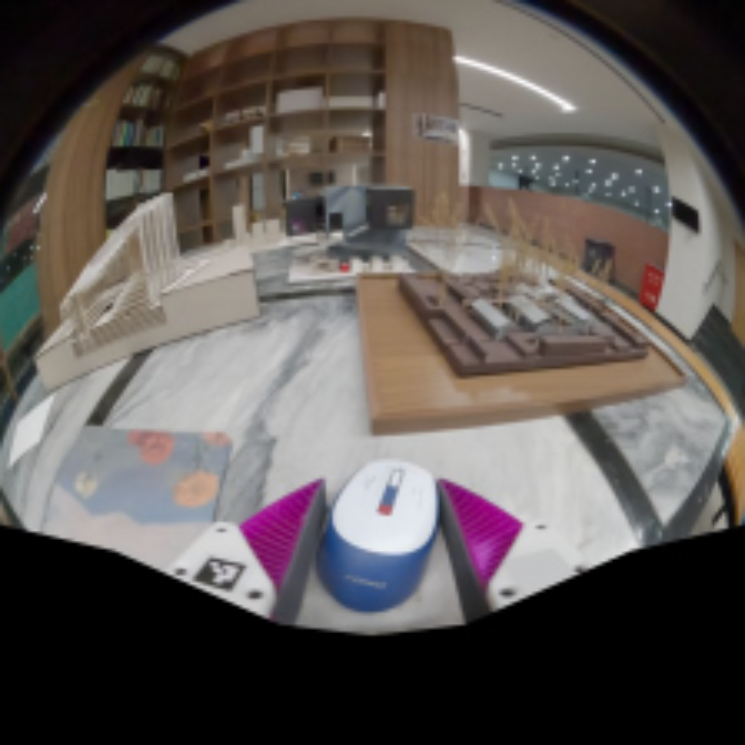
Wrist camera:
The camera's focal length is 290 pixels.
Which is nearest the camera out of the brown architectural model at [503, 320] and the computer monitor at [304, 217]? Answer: The brown architectural model is closer.
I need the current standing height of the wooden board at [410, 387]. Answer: I'd say 2.1 cm.
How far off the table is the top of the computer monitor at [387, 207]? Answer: It reaches 20.3 cm.
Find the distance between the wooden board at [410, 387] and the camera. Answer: Roughly 29.5 cm.
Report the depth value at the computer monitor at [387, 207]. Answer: The computer monitor at [387, 207] sits about 54.3 cm away.
